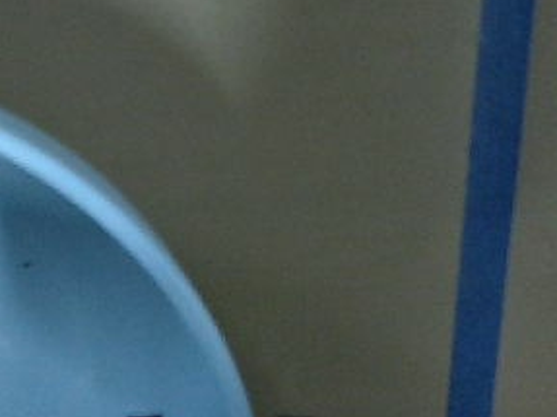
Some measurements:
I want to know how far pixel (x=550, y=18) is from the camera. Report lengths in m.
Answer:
It's 0.171m away.
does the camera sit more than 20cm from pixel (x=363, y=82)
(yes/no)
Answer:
no
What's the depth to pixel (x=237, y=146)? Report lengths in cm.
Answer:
Roughly 17.2cm.
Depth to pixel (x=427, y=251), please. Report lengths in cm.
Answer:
I'd say 18.6cm.
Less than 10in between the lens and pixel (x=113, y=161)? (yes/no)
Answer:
yes
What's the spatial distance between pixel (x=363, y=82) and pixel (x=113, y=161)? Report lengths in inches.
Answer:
It comes to 2.0in.
